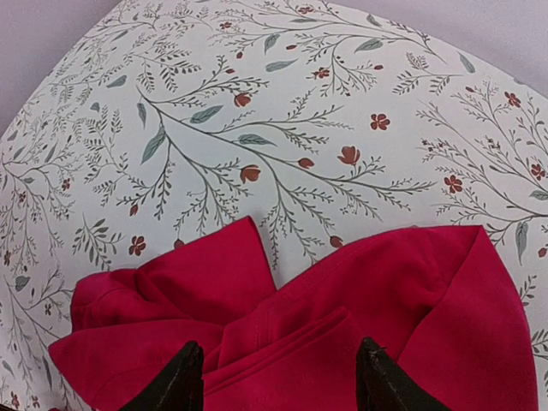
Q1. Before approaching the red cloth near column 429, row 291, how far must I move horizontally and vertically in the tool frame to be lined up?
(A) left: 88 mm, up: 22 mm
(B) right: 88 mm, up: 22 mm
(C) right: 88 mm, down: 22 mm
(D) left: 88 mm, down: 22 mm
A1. C

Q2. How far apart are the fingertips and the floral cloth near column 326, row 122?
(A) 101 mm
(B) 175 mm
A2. B

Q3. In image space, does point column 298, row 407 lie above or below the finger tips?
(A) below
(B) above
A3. A

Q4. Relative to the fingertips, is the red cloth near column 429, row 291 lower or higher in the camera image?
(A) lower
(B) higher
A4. B

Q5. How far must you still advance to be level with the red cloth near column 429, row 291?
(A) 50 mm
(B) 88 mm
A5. A

